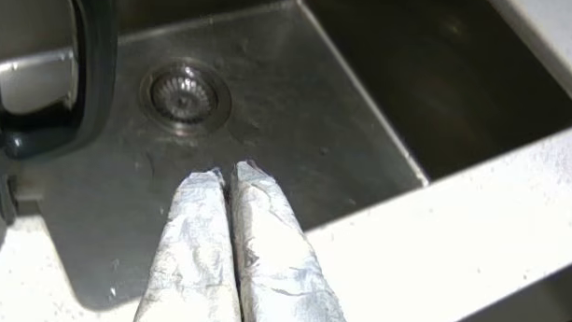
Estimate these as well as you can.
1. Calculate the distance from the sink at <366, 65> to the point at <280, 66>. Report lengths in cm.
10.8 centimeters.
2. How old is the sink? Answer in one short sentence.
I can't tell the sink's age from the photo.
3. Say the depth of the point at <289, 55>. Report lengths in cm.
83.0 centimeters.
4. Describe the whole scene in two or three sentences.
The camera looks down at a metal sink with a round drain, set into a pale countertop. A dark, curved object stands at the left edge. Two gripper fingers with a wrinkled, silvery covering reach in from the bottom.
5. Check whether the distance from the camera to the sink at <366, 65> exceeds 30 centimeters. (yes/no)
Yes.
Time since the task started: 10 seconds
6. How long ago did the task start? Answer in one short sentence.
The task started 10 seconds ago.
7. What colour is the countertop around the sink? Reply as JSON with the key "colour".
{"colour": "white"}
